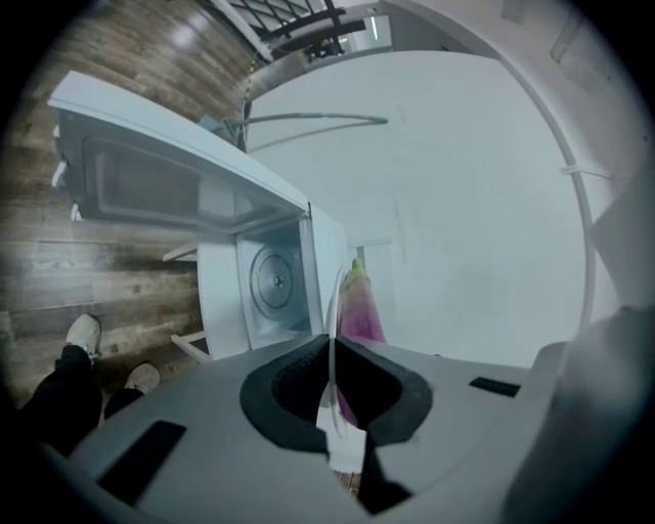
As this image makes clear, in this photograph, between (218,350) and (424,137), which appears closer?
(218,350)

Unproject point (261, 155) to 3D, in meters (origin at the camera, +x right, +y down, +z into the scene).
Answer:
(-0.383, -0.597, 0.734)

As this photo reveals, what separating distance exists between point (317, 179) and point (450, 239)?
59.4 cm

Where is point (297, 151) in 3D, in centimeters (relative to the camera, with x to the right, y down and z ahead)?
(-15.8, -53.7, 66.6)

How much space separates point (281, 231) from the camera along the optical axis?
15.24 inches

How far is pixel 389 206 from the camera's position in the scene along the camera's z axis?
551mm

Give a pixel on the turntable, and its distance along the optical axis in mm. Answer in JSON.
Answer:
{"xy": [275, 277], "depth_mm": 475}

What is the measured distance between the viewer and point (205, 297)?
29.2 cm

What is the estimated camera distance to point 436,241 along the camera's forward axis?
19.76 inches

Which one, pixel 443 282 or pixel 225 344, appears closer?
pixel 225 344

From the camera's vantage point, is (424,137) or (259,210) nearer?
(259,210)

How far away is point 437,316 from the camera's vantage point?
50.3cm

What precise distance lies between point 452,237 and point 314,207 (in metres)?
0.52

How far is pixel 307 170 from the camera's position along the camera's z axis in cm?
65.1

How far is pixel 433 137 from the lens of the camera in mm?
476

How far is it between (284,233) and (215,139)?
30.4cm

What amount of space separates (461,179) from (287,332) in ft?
2.67

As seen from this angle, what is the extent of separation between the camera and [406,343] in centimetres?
53.7
